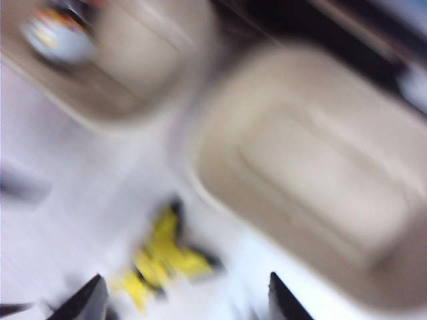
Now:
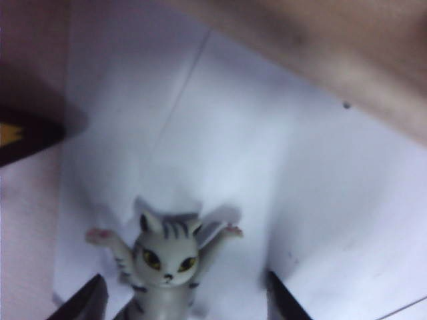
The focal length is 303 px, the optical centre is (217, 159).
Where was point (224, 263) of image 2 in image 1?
out of view
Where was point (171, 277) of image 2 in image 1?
out of view
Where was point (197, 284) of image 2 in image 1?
out of view
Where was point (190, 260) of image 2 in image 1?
out of view
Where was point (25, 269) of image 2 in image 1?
out of view
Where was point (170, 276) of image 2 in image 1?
out of view
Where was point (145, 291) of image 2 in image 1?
out of view
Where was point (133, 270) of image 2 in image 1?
out of view
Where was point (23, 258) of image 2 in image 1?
out of view
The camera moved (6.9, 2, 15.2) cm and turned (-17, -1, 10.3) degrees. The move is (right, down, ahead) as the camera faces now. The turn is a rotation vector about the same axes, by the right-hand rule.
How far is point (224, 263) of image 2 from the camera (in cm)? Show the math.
Match in image 1: out of view, so can't triangulate
Depth: about 10.5 cm
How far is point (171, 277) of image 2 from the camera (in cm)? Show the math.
Match in image 1: out of view, so can't triangulate
Depth: about 8.6 cm
